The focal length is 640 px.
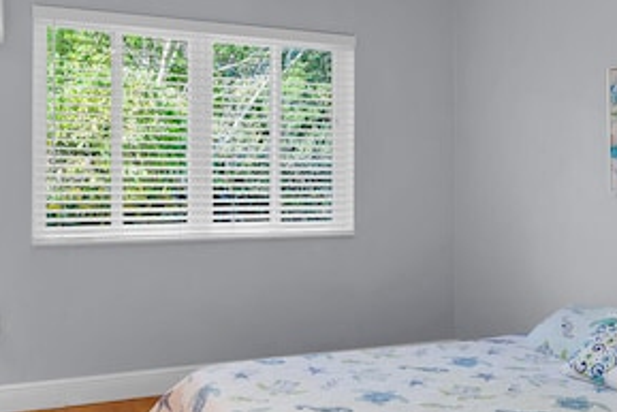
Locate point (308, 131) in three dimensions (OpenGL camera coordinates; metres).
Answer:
(-0.01, 0.48, -4.08)

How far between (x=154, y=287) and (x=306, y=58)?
1687mm

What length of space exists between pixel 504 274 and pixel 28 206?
9.19 feet

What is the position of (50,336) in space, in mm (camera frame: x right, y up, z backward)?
(-1393, -694, -3396)

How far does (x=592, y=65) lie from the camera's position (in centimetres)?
345

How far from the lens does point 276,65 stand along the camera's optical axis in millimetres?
3929

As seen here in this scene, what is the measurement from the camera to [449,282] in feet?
14.7

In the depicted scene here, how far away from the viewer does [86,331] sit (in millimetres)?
3477

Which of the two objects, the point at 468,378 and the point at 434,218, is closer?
the point at 468,378

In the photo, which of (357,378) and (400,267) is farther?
(400,267)

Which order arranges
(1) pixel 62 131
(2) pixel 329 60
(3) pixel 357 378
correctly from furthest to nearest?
(2) pixel 329 60 → (1) pixel 62 131 → (3) pixel 357 378

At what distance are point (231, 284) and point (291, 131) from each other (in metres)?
1.02

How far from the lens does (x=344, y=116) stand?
4.16 m

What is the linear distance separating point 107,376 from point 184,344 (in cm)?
46

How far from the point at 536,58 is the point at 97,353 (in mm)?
2979

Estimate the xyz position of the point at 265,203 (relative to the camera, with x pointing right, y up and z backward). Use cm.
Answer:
(-27, 2, -398)

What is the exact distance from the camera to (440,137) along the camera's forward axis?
4408 millimetres

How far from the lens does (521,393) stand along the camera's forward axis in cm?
263

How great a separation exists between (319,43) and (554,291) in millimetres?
1983

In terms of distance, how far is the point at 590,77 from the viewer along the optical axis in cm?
346

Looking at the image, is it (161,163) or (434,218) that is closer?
(161,163)

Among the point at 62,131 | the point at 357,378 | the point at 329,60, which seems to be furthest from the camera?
the point at 329,60

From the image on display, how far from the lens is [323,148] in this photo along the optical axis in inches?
163
